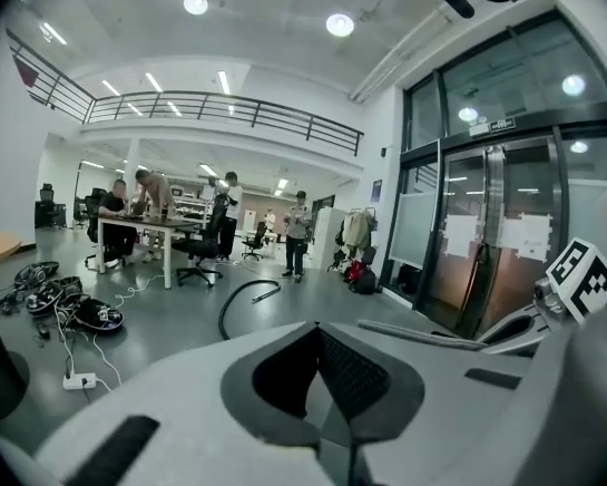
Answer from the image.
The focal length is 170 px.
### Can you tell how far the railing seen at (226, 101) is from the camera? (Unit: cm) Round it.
The depth is 313 centimetres.

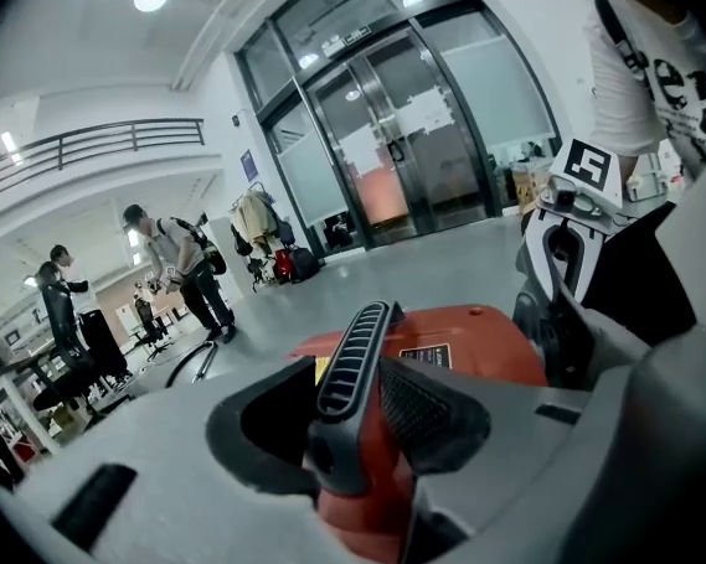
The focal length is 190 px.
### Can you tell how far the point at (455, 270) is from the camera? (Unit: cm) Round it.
The depth is 118 centimetres.

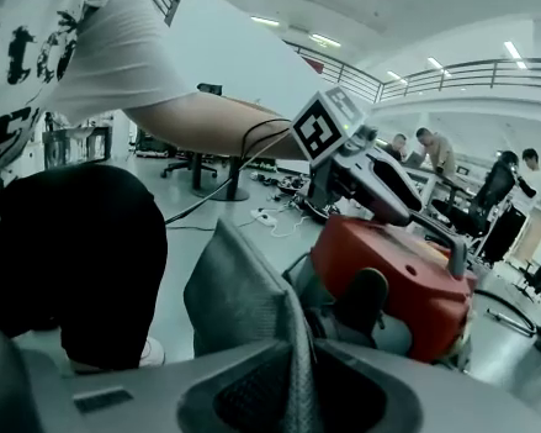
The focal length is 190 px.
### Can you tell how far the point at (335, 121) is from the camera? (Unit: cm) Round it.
The depth is 19 centimetres.

